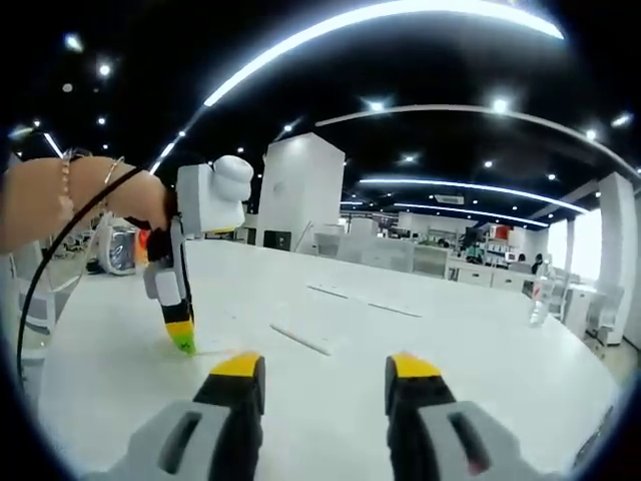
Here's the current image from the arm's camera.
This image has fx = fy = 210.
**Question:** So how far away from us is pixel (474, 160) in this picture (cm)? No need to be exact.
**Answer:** The camera is 296 cm from pixel (474, 160).

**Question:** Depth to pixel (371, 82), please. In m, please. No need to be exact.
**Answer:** 1.83 m or so.

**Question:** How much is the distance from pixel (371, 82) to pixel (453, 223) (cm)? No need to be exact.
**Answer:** 446 cm

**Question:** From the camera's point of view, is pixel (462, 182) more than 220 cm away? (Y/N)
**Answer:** Y

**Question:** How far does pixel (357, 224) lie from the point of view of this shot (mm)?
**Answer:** It's 2586 mm away.

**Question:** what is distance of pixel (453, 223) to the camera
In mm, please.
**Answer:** Pixel (453, 223) sits about 4939 mm away.

